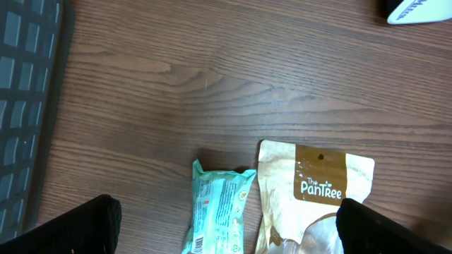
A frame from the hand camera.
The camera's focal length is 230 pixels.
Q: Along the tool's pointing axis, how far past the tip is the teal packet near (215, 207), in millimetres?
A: 133
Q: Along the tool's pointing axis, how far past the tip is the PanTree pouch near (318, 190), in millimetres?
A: 141
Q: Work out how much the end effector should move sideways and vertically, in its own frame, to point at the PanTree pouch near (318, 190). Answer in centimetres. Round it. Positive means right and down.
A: (11, 11)
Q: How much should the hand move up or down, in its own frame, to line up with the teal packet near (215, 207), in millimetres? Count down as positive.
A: 134
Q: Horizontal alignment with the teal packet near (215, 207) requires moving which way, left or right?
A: left
